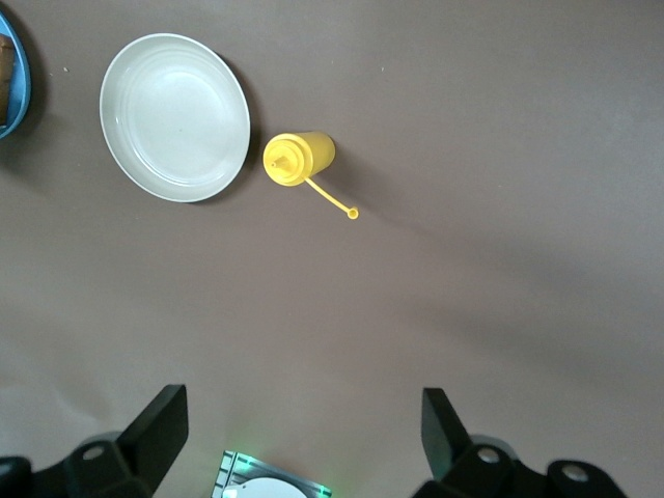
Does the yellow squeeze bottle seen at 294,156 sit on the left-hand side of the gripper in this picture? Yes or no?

Yes

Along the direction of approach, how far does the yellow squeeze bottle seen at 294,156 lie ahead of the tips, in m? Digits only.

0.215

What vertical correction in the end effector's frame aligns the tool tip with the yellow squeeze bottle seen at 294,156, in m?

up 0.121

